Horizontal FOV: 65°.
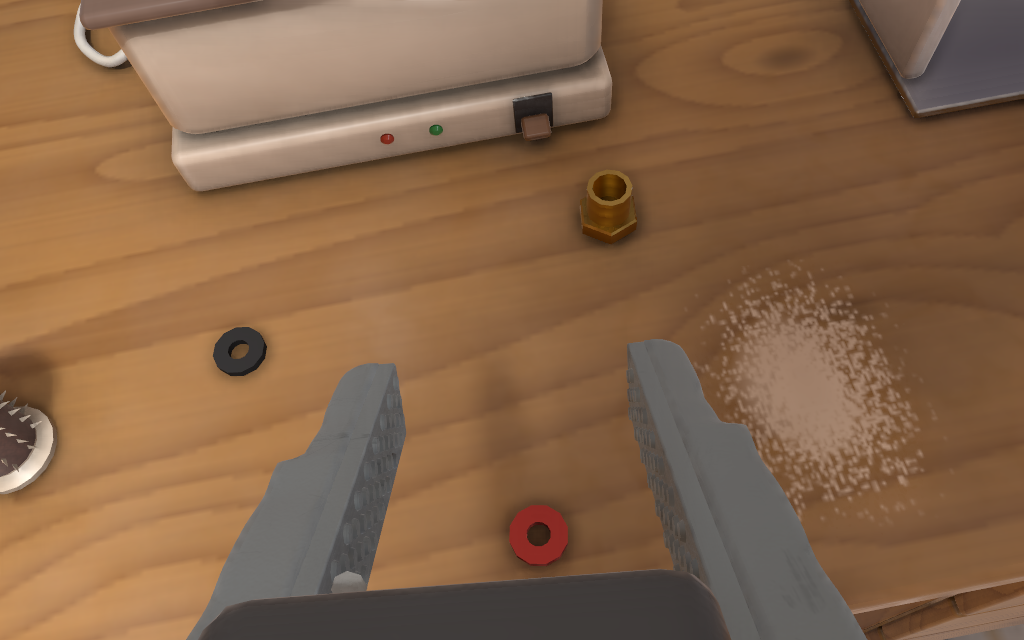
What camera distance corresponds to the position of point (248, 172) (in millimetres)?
411

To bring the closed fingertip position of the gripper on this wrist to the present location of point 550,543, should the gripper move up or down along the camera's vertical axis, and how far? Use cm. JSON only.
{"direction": "down", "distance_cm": 7.4}

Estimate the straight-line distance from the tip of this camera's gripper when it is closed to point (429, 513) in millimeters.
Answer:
181

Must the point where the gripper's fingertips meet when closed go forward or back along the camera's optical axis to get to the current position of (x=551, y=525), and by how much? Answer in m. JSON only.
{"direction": "forward", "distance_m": 0.155}

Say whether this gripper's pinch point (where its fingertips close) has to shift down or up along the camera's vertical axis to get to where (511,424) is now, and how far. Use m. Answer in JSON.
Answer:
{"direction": "down", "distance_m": 0.031}

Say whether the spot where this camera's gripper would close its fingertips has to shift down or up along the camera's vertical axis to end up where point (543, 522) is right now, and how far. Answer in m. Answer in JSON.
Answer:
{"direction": "down", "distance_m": 0.067}

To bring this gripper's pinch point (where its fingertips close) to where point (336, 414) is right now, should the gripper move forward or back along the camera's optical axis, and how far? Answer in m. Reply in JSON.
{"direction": "back", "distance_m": 0.023}

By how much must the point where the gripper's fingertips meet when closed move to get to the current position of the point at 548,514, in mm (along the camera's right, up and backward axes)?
(14, -64, -158)

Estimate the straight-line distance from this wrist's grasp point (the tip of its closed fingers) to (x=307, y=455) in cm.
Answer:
5.1

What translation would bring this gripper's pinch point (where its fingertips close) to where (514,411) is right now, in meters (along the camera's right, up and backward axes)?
(0.001, -0.026, -0.184)

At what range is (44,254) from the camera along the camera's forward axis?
410mm

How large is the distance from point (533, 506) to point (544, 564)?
0.076 feet

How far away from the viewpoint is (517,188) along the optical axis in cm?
40.9

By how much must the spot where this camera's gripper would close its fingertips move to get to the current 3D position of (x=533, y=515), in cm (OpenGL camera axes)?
(0.8, -6.5, -15.8)

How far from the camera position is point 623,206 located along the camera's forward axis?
1.220ft

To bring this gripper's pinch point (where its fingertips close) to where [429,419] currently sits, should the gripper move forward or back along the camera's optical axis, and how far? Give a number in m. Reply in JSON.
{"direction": "forward", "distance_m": 0.185}

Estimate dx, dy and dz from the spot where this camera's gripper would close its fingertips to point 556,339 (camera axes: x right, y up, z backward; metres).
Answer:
(0.020, 0.005, -0.199)

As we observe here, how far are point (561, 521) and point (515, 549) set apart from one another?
0.84 inches

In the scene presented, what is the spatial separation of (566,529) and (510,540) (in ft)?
0.07

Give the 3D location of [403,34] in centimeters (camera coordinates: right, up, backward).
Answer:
(-4.9, 12.9, -36.5)
